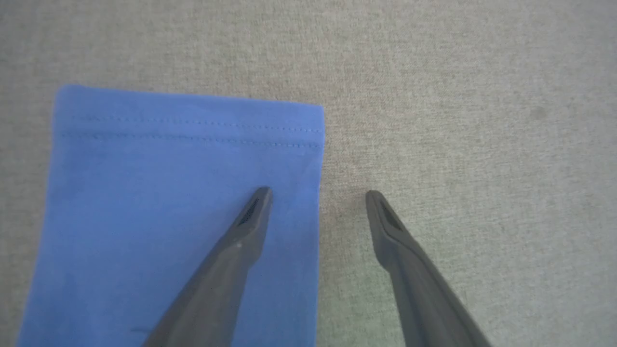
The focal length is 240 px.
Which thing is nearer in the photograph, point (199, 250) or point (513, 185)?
point (199, 250)

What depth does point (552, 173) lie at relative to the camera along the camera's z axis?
0.12m

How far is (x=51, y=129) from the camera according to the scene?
88 millimetres

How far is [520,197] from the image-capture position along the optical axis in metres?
0.11

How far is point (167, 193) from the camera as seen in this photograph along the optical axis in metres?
0.09

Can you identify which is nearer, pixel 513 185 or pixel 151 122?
pixel 151 122

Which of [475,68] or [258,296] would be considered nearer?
[258,296]

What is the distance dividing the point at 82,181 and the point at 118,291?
0.145 feet

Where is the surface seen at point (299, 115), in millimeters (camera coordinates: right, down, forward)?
(-4, -24, 101)

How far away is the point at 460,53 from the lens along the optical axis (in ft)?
0.39

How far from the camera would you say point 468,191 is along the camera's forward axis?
0.11 meters

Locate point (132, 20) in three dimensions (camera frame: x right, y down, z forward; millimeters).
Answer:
(-76, -65, 98)

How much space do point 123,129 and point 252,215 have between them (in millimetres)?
63

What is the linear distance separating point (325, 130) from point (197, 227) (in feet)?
0.21

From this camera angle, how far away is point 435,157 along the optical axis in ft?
0.36

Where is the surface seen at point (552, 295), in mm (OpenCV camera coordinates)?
(124, 63, 114)

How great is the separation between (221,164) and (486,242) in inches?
4.90

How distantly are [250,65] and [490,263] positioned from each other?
5.59 inches

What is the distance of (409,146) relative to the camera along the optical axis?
0.352 ft

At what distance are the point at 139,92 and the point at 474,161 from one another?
0.15 metres

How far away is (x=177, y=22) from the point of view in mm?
100
